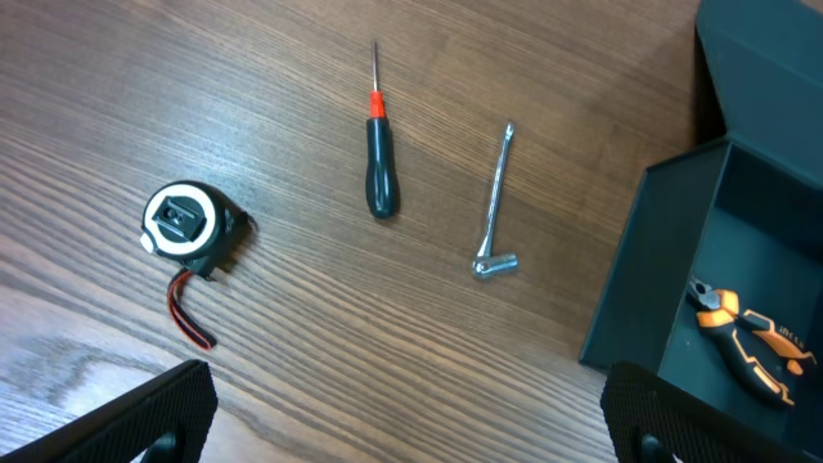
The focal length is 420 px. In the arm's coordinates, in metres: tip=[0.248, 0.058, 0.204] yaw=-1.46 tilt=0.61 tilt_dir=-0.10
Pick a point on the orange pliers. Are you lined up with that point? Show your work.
Orange pliers: pixel (741, 362)
Spot straight below the gripper: (365, 316)
Offset right in the image ≈ 0.301 m
Offset up in the image ≈ -0.034 m
Image right, in the arm's axes = (cos(yaw), sin(yaw)) = (cos(-1.46), sin(-1.46)) = (0.111, -0.994)
Image up, in the arm's axes = (-sin(yaw), cos(yaw)) = (0.994, 0.111)
Move = offset right × image right + offset up × image up = 0.301 × (0.111, -0.994) + (-0.034) × (0.994, 0.111) = (0.000, -0.303) m
Goal = tip + move = (0.248, 0.058) + (0.000, -0.303) = (0.248, -0.245) m
Distance to move = √(0.000² + (-0.303)²) = 0.303 m
Lined up (within 0.02 m)? 0.303 ≥ 0.02, so no
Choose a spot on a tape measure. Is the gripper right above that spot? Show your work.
Tape measure: pixel (187, 225)
Spot straight below the gripper: (365, 316)
Offset right in the image ≈ -0.116 m
Offset up in the image ≈ 0.058 m
Image right, in the arm's axes = (cos(yaw), sin(yaw)) = (cos(-1.46), sin(-1.46)) = (0.111, -0.994)
Image up, in the arm's axes = (-sin(yaw), cos(yaw)) = (0.994, 0.111)
Move = offset right × image right + offset up × image up = -0.116 × (0.111, -0.994) + 0.058 × (0.994, 0.111) = (0.045, 0.122) m
Goal = tip + move = (0.248, 0.058) + (0.045, 0.122) = (0.293, 0.180) m
Distance to move = √(0.045² + 0.122²) = 0.130 m
Lined up (within 0.02 m)? 0.130 ≥ 0.02, so no
